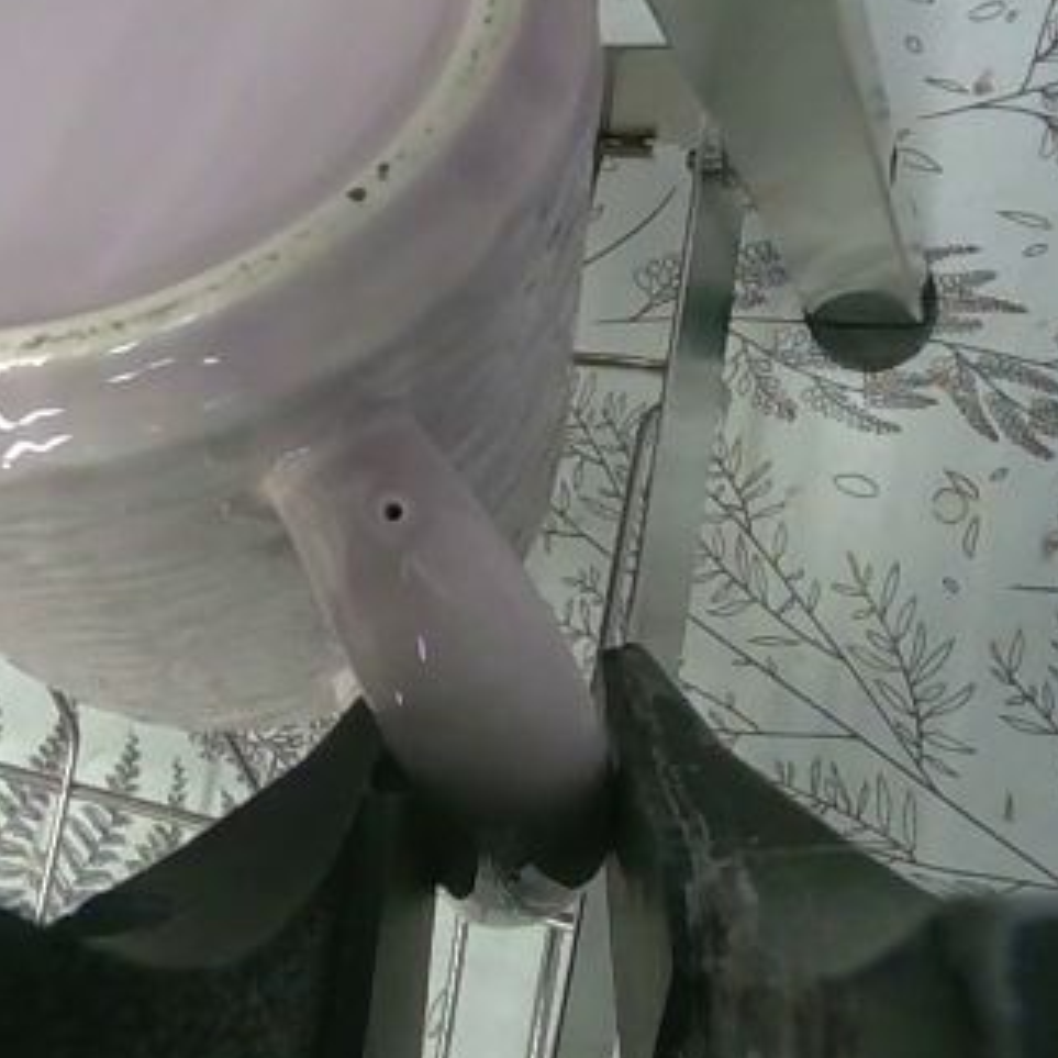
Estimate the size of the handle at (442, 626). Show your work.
True size ≈ 3.7 cm
Edge pixels: (346, 433), (539, 819)
Size in the image = √((539 − 346)² + (819 − 433)²) = 432 px
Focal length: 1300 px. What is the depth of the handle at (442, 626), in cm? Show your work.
Depth = focal length × true size ÷ size in the image = 1300 × 3.7 ÷ 432 = 11.1 cm
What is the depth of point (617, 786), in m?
0.118
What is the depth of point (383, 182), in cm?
10.4
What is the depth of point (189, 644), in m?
0.136
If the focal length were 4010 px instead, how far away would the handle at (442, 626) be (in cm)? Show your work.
Depth = focal length × true size ÷ size in the image = 4010 × 3.7 ÷ 432 = 34.3 cm
